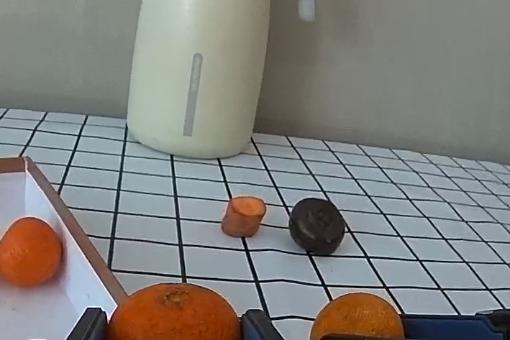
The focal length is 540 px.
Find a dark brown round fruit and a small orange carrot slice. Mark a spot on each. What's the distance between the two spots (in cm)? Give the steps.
Dark brown round fruit: pixel (316, 226), depth: about 37.1 cm
Small orange carrot slice: pixel (243, 215), depth: about 37.7 cm
Gap in the image plane: about 5.2 cm
Depth gap = 37.7 - 37.1 = 0.6 cm
Straight-line distance = sqrt(gap in the image plane^2 + depth gap^2) = sqrt(5.2^2 + 0.6^2) = 5.2 cm
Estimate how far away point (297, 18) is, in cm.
60.5
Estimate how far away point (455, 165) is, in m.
0.62
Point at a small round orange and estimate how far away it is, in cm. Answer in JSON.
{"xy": [29, 251], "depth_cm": 27.9}
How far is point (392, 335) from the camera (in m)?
0.19
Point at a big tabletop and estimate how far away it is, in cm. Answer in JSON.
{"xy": [426, 198], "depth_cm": 50.7}
